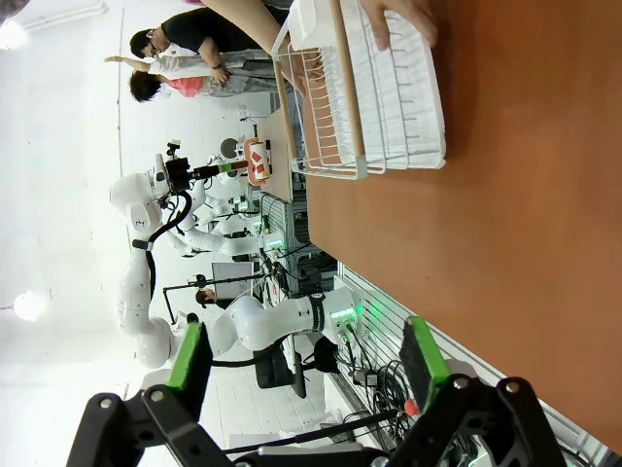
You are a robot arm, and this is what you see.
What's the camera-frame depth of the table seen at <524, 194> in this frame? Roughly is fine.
approximately 0.4 m

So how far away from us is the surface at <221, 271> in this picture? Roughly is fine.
approximately 3.1 m

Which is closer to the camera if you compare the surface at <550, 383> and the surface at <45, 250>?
the surface at <550, 383>

